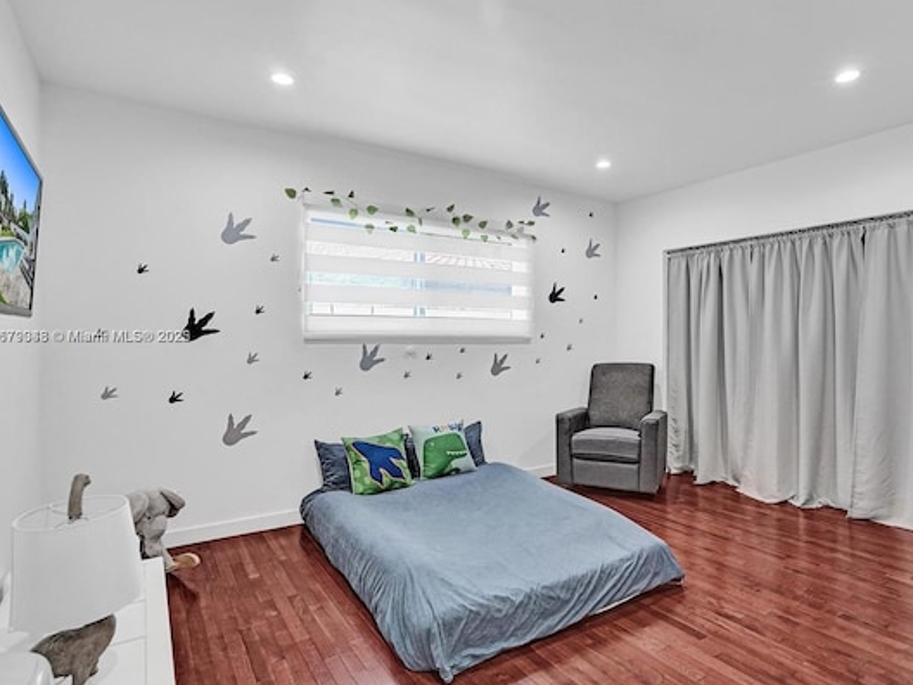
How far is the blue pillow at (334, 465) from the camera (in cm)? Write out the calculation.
Edges: (328, 441), (336, 490)
Physical span ≈ 34.2 cm
Apparent span = √((336 − 328)² + (490 − 441)²) = 50 px
Focal length ≈ 530 px
Distance = focal length × physical span / apparent span = 530 × 34.2 / 50 = 362.5 cm
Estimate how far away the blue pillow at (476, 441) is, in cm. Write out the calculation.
Edges: (472, 422), (479, 465)
Physical span ≈ 35.4 cm
Apparent span = √((479 − 472)² + (465 − 422)²) = 44 px
Distance = focal length × physical span / apparent span = 530 × 35.4 / 44 = 426.4 cm
